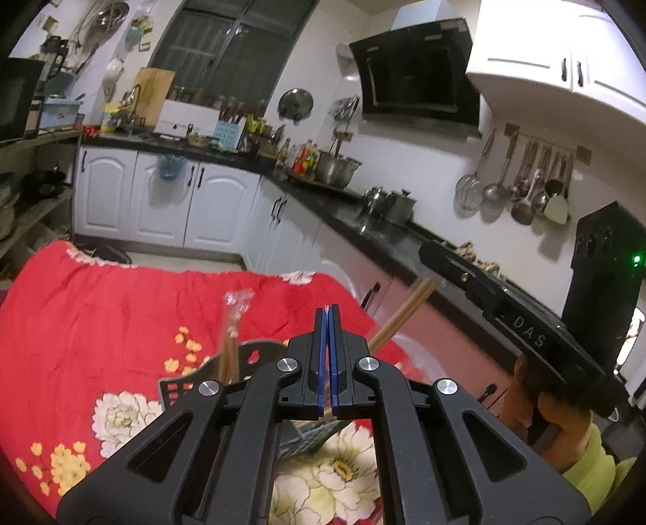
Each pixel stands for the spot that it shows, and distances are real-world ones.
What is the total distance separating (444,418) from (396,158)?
148.8 centimetres

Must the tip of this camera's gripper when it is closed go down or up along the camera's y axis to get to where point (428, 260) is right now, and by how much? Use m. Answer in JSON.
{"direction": "up", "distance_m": 0.032}

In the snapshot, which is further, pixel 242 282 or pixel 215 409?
pixel 242 282

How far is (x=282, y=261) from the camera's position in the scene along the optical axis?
1157 millimetres

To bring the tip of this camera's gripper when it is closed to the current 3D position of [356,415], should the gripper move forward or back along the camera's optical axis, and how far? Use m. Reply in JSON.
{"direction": "back", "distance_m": 0.065}

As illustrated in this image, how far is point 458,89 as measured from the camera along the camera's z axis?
2.681 ft

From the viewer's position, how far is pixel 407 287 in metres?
0.571

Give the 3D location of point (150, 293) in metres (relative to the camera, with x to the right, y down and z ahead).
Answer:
(-0.319, 0.068, 0.378)

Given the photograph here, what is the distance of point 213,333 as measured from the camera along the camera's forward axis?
0.369 m

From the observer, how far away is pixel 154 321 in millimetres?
328

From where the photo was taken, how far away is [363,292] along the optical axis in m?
0.697

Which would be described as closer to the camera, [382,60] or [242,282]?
[242,282]

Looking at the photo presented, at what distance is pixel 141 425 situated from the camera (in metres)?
0.177

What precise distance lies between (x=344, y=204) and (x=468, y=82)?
0.848 m

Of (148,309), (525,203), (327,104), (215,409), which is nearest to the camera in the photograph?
(215,409)

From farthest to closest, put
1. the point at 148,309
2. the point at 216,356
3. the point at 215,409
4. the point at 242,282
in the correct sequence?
the point at 242,282 > the point at 148,309 > the point at 216,356 > the point at 215,409

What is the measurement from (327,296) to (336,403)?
551 millimetres

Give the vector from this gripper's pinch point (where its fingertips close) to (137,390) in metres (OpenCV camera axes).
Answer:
(-0.232, 0.133, 0.083)

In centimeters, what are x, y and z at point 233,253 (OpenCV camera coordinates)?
(-63.3, -2.4, 170.3)

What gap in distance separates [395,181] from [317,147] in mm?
968

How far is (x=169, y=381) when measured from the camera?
6.26 inches

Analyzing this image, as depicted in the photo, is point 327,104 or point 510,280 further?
point 327,104

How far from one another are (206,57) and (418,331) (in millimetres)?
2374

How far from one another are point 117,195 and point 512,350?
6.022ft

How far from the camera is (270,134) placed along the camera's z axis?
5.933ft

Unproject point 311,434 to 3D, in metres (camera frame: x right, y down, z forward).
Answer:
(-0.010, 0.163, 0.187)

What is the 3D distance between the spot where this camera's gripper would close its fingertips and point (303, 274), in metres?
0.569
